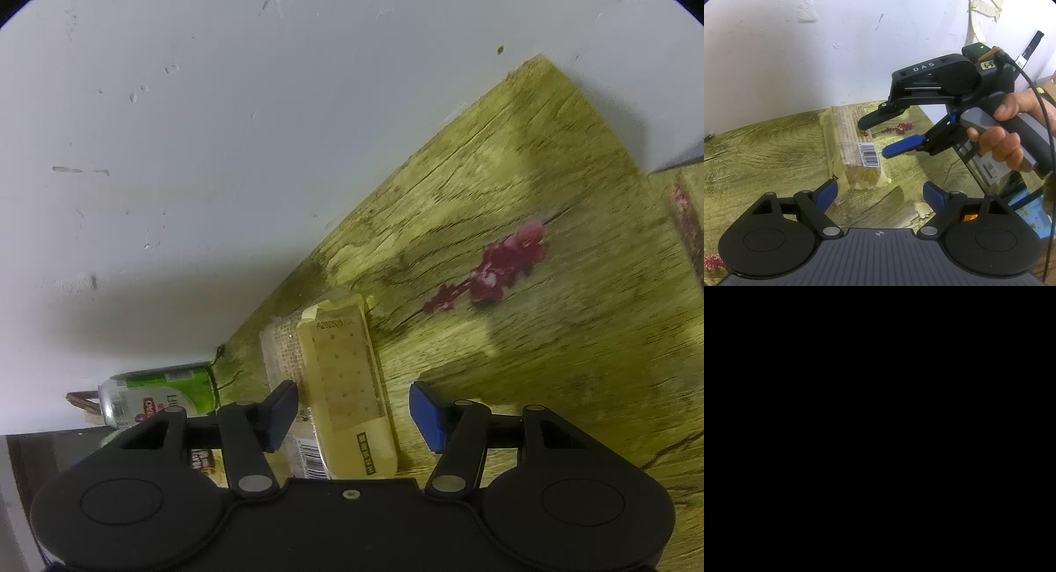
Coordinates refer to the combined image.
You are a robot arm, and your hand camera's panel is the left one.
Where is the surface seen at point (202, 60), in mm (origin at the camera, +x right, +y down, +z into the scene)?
(-47, -77, 72)

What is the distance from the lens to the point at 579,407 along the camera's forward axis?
4.08 inches

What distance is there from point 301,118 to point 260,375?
24.3 cm

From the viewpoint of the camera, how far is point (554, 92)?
97 mm

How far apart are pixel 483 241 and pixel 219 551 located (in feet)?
0.459

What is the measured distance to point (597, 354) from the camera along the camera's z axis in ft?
0.323

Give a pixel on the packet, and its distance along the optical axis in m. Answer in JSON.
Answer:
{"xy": [347, 396], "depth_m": 0.144}

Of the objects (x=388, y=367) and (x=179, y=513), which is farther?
(x=388, y=367)

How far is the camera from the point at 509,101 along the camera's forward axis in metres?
0.113

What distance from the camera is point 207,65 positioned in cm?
7.5

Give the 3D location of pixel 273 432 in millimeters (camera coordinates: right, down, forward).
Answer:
(-28, 43, 107)

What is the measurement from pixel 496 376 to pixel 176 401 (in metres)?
0.385

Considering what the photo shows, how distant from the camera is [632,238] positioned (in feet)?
0.279

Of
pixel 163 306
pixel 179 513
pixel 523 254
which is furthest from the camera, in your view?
pixel 163 306

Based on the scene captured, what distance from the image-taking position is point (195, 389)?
15.43 inches

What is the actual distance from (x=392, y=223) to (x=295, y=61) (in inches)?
3.98

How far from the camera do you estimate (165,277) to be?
0.187 m

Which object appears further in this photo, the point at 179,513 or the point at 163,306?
the point at 163,306
